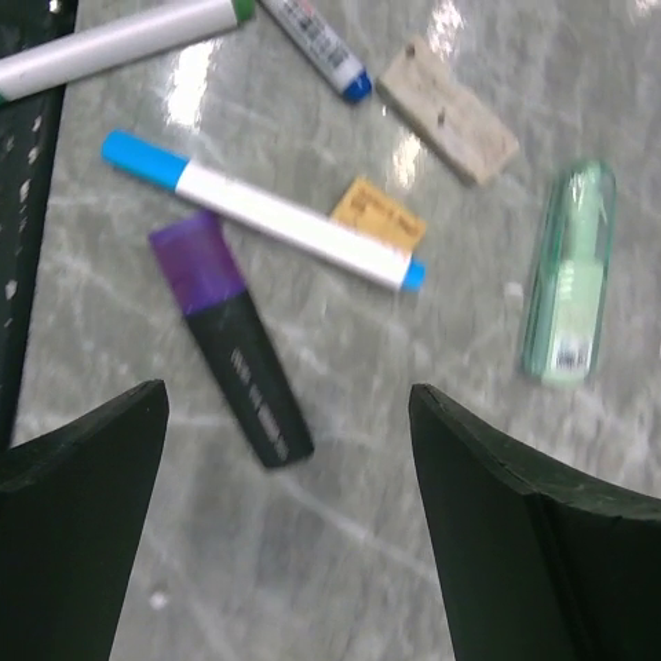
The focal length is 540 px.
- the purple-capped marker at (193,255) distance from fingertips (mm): 72
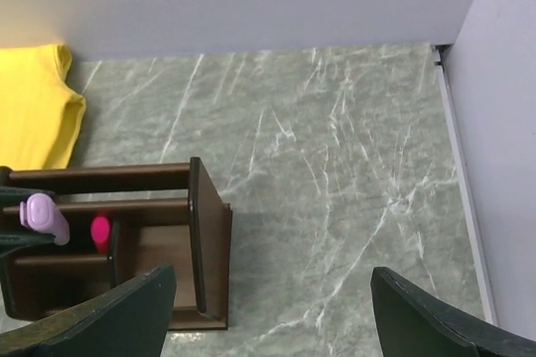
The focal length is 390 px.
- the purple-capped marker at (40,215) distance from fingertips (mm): 177
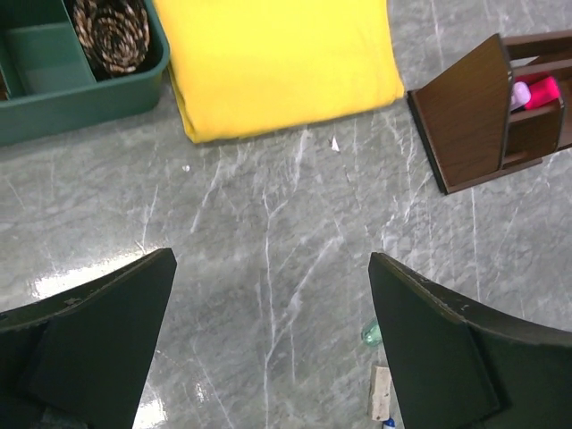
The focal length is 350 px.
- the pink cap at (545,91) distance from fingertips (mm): 423
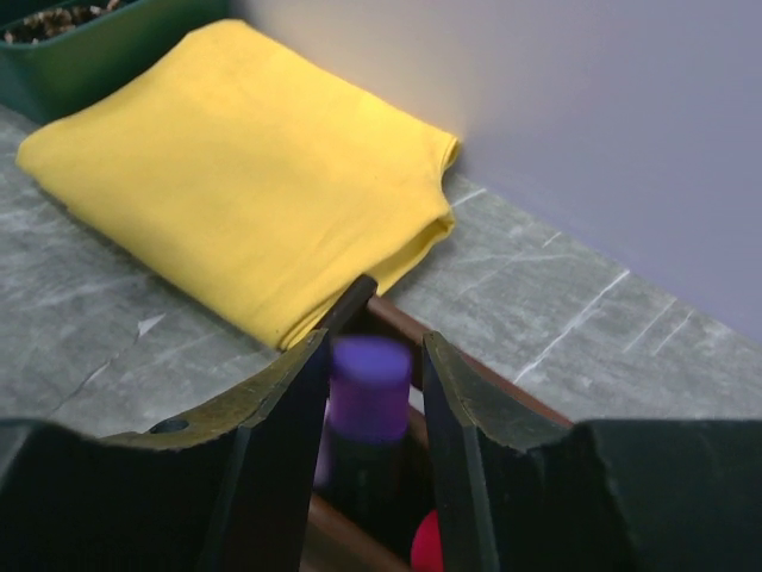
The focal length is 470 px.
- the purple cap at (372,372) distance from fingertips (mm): 22
